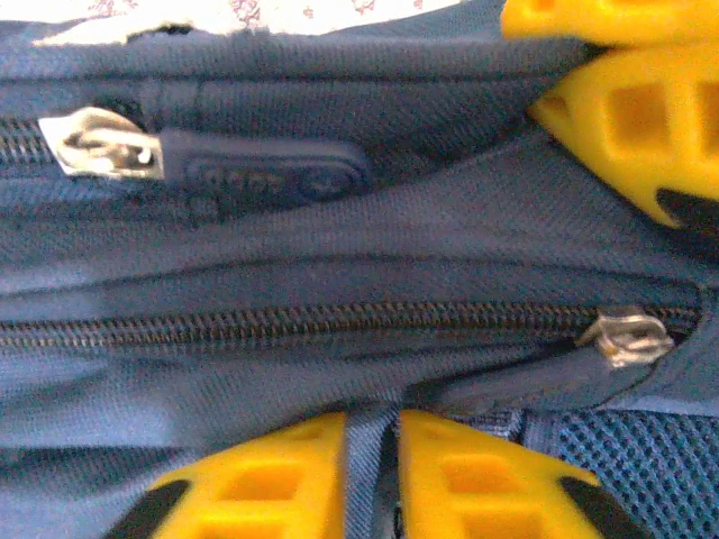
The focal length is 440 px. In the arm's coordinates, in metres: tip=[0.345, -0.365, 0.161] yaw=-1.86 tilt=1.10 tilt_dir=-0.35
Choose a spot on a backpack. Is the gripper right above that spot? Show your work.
Backpack: at (338, 236)
Spot straight below the gripper: (365, 432)
Offset right in the image ≈ -0.009 m
Offset up in the image ≈ 0.022 m
Image right, in the arm's axes = (cos(yaw), sin(yaw)) = (cos(-1.86), sin(-1.86)) = (-0.285, -0.958)
Image up, in the arm's axes = (-sin(yaw), cos(yaw)) = (0.958, -0.285)
Move = offset right * image right + offset up * image up = -0.009 * (-0.285, -0.958) + 0.022 * (0.958, -0.285) = (0.024, 0.002) m
Target = tip + move = (0.345, -0.365) + (0.024, 0.002) = (0.369, -0.363) m
Length of the move = sqrt(0.024^2 + 0.002^2) = 0.024 m
Lined up (within 0.02 m)? 0.024 >= 0.02, so no
